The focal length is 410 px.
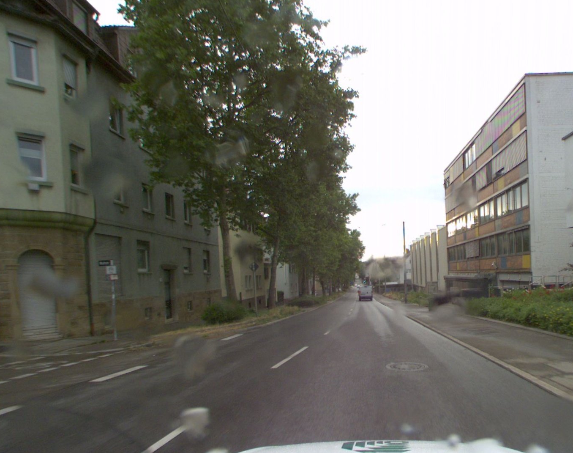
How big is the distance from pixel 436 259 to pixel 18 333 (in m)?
55.7

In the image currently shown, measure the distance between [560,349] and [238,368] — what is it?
6.69 meters

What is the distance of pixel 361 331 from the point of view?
1406 cm

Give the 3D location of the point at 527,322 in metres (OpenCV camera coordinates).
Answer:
(8.09, 3.07, 12.14)

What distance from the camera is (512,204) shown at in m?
29.5

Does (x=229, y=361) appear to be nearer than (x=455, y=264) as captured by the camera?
Yes

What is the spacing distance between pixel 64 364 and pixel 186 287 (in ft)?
53.0

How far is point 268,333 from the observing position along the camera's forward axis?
1516cm

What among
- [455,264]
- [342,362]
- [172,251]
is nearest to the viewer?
[342,362]

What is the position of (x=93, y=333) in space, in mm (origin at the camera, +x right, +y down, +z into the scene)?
(-7504, 4358, 18012)

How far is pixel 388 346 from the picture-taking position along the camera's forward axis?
10.0 metres

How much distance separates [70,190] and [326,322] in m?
11.1

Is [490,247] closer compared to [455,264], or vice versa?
[490,247]

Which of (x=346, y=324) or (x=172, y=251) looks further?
(x=172, y=251)

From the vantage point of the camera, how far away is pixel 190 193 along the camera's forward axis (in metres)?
17.9

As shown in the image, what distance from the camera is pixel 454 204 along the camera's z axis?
48569mm

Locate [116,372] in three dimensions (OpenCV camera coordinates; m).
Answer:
(-3.42, 3.03, 9.11)

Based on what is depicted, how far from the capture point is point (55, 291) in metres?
16.9

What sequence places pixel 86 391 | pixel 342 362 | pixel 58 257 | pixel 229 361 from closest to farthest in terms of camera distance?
pixel 86 391 < pixel 342 362 < pixel 229 361 < pixel 58 257

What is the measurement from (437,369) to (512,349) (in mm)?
2350

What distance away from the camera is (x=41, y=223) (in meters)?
16.6

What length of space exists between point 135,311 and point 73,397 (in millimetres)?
14889

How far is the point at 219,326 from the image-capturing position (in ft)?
54.1
